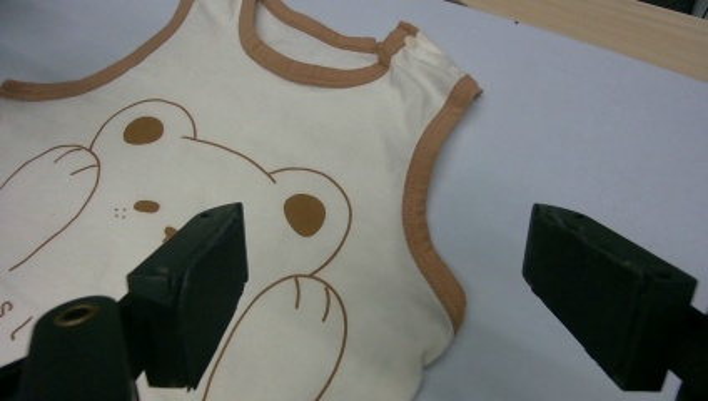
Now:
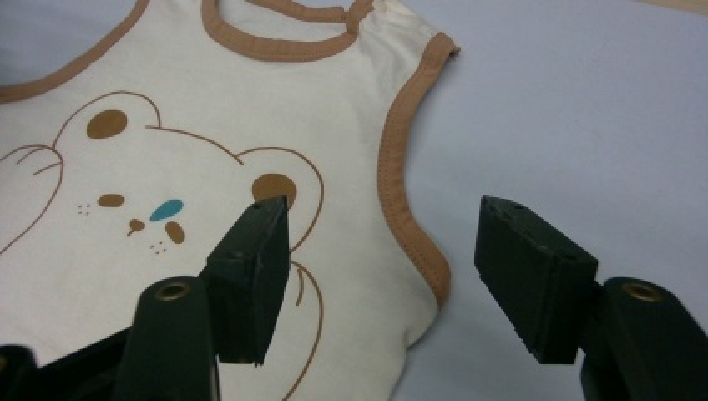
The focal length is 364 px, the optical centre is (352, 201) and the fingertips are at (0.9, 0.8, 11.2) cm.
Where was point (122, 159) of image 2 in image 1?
[158, 167]
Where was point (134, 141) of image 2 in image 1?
[170, 149]
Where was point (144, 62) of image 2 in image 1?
[182, 73]
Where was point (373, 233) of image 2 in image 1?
[396, 259]
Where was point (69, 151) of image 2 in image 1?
[106, 154]
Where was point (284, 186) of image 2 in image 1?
[314, 207]
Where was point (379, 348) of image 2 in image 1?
[398, 367]
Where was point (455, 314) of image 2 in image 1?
[469, 340]
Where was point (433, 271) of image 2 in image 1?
[451, 299]
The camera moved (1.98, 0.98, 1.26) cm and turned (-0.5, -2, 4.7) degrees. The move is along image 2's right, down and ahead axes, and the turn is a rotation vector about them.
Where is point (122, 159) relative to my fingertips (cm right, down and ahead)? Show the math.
In image 1: (158, 167)
Lens distortion: small
Corrected for the turn = (158, 167) rotated by (0.5, 2, -4.7) degrees = (172, 180)
Parallax in x = 172 - 122 = 50 px
Pixels from centre = 172 - 352 = -180 px
Depth = (focal length * move right - pixels from centre * move ahead) / parallax = (364 * 1.98 - (-180) * 1.26) / 50 = (720.72 - (-226.8)) / 50 = 947.52 / 50 = 19.0 cm
Right of the camera = (x - centre x) * depth / focal length = (122 - 352) * 19.0 / 364 = -12.0 cm
Down from the camera = (y - centre y) * depth / focal length = (159 - 201) * 19.0 / 364 = -2.2 cm
From the fingertips = (right, down, depth) - fingertips = (-12.0, -2.2, 19.0) - (0.9, 0.8, 11.2) = (-12.9, -3.0, 7.8) cm
Is that point where the fingertips would close? no
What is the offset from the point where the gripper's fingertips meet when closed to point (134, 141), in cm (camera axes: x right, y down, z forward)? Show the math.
In image 1: (170, 149)
Lens distortion: small
Corrected for the turn = (170, 149) rotated by (0.5, 2, -4.7) degrees = (182, 161)
Parallax in x = 182 - 134 = 48 px
Pixels from centre = 182 - 352 = -170 px
Depth = (focal length * move right - pixels from centre * move ahead) / parallax = (364 * 1.98 - (-170) * 1.26) / 48 = (720.72 - (-214.2)) / 48 = 934.92 / 48 = 19.5 cm
Right of the camera = (x - centre x) * depth / focal length = (134 - 352) * 19.5 / 364 = -11.7 cm
Down from the camera = (y - centre y) * depth / focal length = (141 - 201) * 19.5 / 364 = -3.2 cm
From the fingertips = (right, down, depth) - fingertips = (-11.7, -3.2, 19.5) - (0.9, 0.8, 11.2) = (-12.6, -4.0, 8.3) cm
Is that point where the fingertips would close? no
